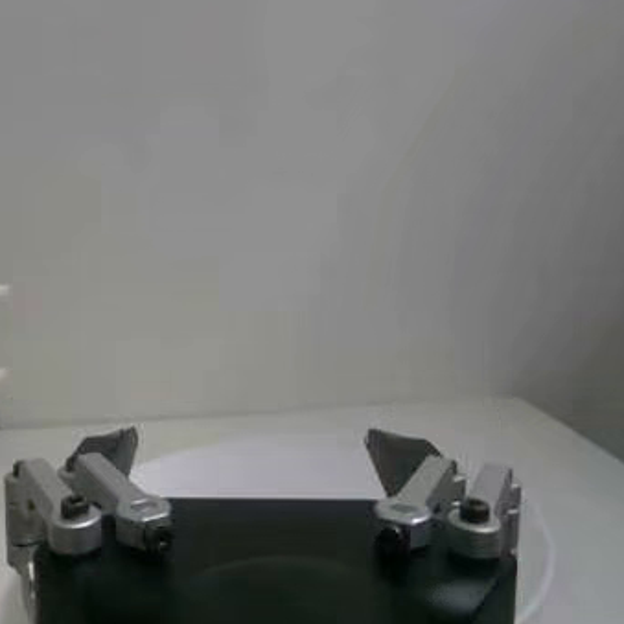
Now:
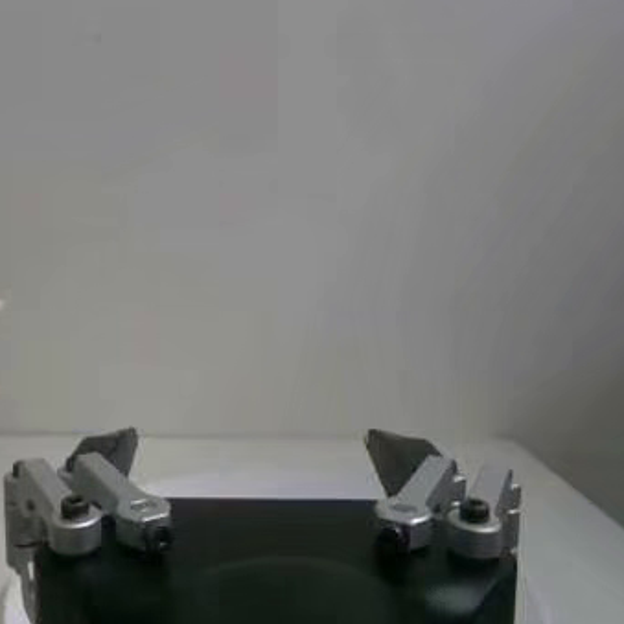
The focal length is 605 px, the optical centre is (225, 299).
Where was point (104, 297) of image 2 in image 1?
[105, 283]
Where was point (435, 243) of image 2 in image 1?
[426, 207]
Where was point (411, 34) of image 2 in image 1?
[389, 2]
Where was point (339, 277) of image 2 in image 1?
[335, 247]
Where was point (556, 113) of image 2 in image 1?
[537, 70]
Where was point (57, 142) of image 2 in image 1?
[49, 134]
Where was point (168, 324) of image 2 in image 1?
[170, 306]
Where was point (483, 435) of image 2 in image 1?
[486, 393]
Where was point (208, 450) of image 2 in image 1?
[218, 425]
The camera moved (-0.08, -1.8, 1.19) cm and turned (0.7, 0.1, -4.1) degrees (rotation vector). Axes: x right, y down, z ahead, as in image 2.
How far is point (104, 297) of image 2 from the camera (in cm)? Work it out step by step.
In image 1: (105, 283)
Lens distortion: small
With the camera's turn undone = (105, 283) rotated by (-0.7, -0.1, 4.1) degrees = (105, 282)
Disparity in y = 282 - 297 = -15 px
Pixels from centre = 282 - 299 = -17 px
Depth = (focal length * move down - pixels from centre * move ahead) / disparity = (605 * (-1.8) - (-17) * 1.19) / (-15) = (-1089 - (-20.23)) / (-15) = -1068.77 / (-15) = 71.3 cm
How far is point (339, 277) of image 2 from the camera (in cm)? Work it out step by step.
In image 1: (335, 247)
Lens distortion: small
With the camera's turn undone = (335, 247) rotated by (-0.7, -0.1, 4.1) degrees = (337, 262)
Disparity in y = 262 - 277 = -15 px
Pixels from centre = 262 - 299 = -37 px
Depth = (focal length * move down - pixels from centre * move ahead) / disparity = (605 * (-1.8) - (-37) * 1.19) / (-15) = (-1089 - (-44.03)) / (-15) = -1044.97 / (-15) = 69.7 cm
